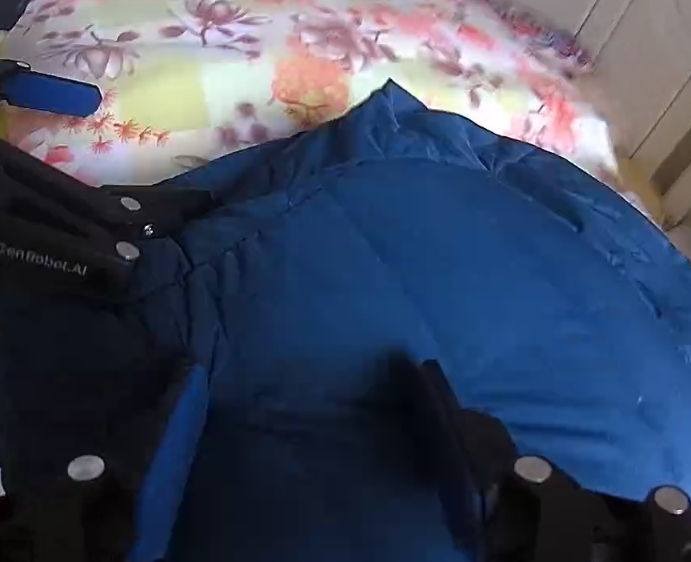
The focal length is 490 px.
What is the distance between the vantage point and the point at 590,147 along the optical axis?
0.52 meters

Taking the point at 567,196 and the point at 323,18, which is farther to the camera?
the point at 323,18

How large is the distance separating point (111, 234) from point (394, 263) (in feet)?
0.29

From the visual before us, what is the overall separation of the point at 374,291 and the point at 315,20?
31.6 centimetres

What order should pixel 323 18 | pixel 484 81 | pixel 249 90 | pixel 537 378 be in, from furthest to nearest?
pixel 484 81 > pixel 323 18 > pixel 249 90 > pixel 537 378

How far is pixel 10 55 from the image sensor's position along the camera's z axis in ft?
0.84

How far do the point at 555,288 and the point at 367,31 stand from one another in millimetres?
313

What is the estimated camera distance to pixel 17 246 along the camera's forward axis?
0.11 m

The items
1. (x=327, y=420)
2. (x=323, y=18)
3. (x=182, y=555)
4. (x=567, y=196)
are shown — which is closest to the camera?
(x=182, y=555)

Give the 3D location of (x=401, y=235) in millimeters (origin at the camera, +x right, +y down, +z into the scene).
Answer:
(18, -15, 159)

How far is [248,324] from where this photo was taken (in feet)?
0.43

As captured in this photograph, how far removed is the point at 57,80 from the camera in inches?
7.84

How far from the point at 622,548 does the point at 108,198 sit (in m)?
0.17

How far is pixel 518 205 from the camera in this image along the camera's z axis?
0.19 m

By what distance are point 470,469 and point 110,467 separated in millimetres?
63

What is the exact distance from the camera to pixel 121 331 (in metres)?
0.13

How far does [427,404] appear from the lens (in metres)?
0.11

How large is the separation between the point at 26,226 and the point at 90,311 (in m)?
0.03

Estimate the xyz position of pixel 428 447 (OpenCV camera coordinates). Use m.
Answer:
(0.019, 0.038, 0.108)

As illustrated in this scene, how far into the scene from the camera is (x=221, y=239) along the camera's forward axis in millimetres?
149

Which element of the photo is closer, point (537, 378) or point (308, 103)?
point (537, 378)

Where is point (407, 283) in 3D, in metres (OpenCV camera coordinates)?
(0.019, 0.001, 0.149)

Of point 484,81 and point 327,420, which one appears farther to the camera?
point 484,81
